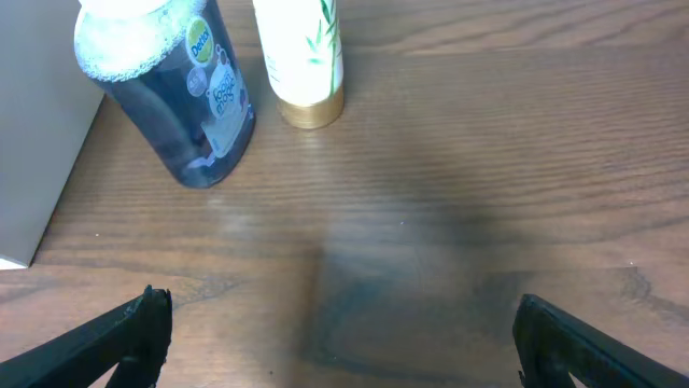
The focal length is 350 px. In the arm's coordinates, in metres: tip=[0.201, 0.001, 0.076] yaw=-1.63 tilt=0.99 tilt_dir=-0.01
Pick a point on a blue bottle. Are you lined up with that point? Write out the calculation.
Blue bottle: pixel (188, 91)
Spot straight below the gripper: (353, 360)
Error right in the picture ≈ -0.078 m
Error up in the picture ≈ 0.113 m
Picture right, in the arm's axes = (cos(yaw), sin(yaw)) = (cos(-1.63), sin(-1.63)) = (-0.059, -0.998)
Picture up, in the arm's axes = (-sin(yaw), cos(yaw)) = (0.998, -0.059)
Move = error right × picture right + error up × picture up = -0.078 × (-0.059, -0.998) + 0.113 × (0.998, -0.059) = (0.117, 0.071) m
New position = tip + move = (0.201, 0.001) + (0.117, 0.071) = (0.318, 0.072) m
Length of the move = √(0.117² + 0.071²) = 0.137 m
Lined up (within 0.02 m)? 0.137 ≥ 0.02, so no
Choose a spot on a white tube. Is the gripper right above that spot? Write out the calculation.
White tube: pixel (304, 54)
Spot straight below the gripper: (353, 360)
Error right in the picture ≈ -0.024 m
Error up in the picture ≈ 0.146 m
Picture right, in the arm's axes = (cos(yaw), sin(yaw)) = (cos(-1.63), sin(-1.63)) = (-0.059, -0.998)
Picture up, in the arm's axes = (-sin(yaw), cos(yaw)) = (0.998, -0.059)
Move = error right × picture right + error up × picture up = -0.024 × (-0.059, -0.998) + 0.146 × (0.998, -0.059) = (0.147, 0.015) m
New position = tip + move = (0.201, 0.001) + (0.147, 0.015) = (0.348, 0.016) m
Length of the move = √(0.147² + 0.015²) = 0.148 m
Lined up (within 0.02 m)? 0.148 ≥ 0.02, so no
